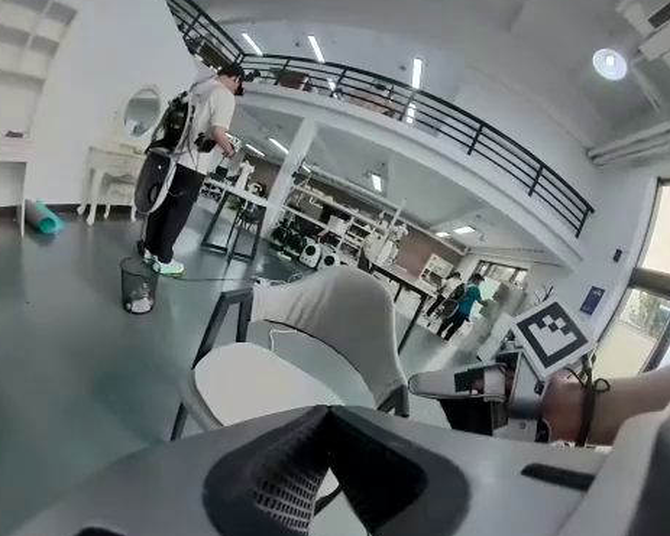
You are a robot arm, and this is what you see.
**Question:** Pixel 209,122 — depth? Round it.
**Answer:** Around 1.3 m.

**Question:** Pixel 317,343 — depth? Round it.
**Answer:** Around 1.6 m.

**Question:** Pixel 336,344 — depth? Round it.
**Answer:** Around 0.7 m.

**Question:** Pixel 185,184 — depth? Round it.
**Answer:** Around 1.4 m.

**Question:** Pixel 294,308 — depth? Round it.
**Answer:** Around 0.7 m.

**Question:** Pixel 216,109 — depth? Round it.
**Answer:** Around 1.3 m.

